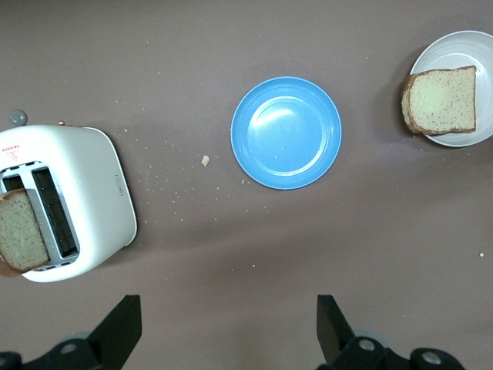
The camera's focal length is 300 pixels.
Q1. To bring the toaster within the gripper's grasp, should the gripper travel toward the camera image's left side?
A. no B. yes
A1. B. yes

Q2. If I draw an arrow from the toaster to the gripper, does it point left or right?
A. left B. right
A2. B. right

